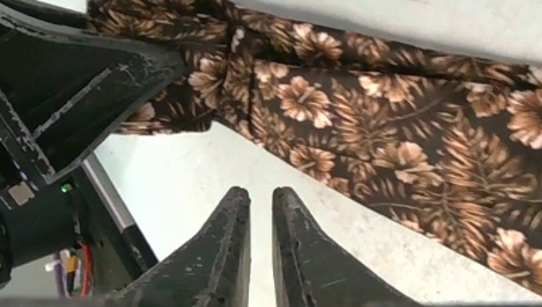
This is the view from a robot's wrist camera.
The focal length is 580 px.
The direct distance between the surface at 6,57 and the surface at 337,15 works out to 12.7 cm.
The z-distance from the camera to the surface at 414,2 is 20.2 cm.
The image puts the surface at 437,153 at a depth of 19.9 cm.
